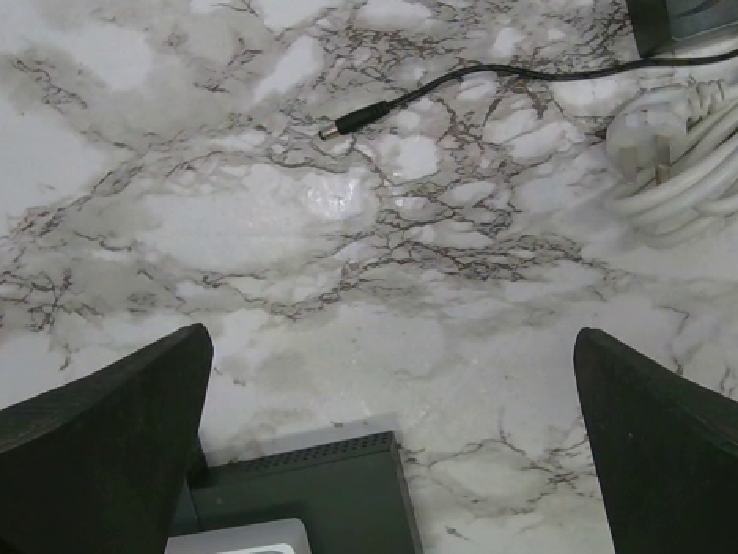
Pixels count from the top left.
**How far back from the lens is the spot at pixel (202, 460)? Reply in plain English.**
328 millimeters, roughly.

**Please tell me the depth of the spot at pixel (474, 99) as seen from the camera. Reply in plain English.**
290 millimeters.

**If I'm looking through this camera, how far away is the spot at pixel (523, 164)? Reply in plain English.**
Depth: 292 millimeters.

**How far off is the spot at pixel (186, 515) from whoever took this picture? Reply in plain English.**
Looks like 308 millimeters.

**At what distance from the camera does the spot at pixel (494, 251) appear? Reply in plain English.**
About 299 millimeters from the camera.

